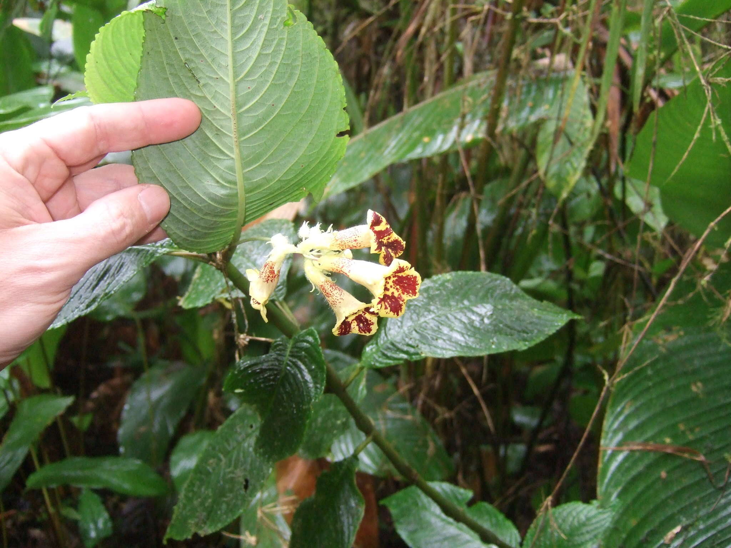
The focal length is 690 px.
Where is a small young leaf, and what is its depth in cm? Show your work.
Location: (464, 320)
Edge pixels: (366, 346), (575, 314)
Apparent size = sqrt((575 - 366)^2 + (346 - 314)^2) = 211 px
True size: about 9.7 cm
Distance from the camera = focal length * true size / apparent size = 690 * 9.7 / 211 = 31.7 cm
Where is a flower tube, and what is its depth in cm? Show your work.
Location: (378, 281)
Edge pixels: (319, 257), (417, 296)
Apparent size = sqrt((417 - 319)^2 + (296 - 257)^2) = 105 px
True size: about 3.8 cm
Distance from the camera = focal length * true size / apparent size = 690 * 3.8 / 105 = 25.0 cm
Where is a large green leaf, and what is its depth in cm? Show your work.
Location: (451, 124)
Edge pixels: (328, 183), (583, 85)
Apparent size = sqrt((583 - 328)^2 + (183 - 85)^2) = 273 px
True size: about 18.9 cm
Distance from the camera = focal length * true size / apparent size = 690 * 18.9 / 273 = 47.8 cm
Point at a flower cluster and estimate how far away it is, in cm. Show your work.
Location: (341, 261)
Edge pixels: (248, 269), (420, 280)
Apparent size = sqrt((420 - 248)^2 + (280 - 269)^2) = 172 px
True size: about 6.3 cm
Distance from the camera = focal length * true size / apparent size = 690 * 6.3 / 172 = 25.3 cm
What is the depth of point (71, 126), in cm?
24.1
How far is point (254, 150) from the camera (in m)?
0.241
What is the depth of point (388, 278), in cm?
25.1
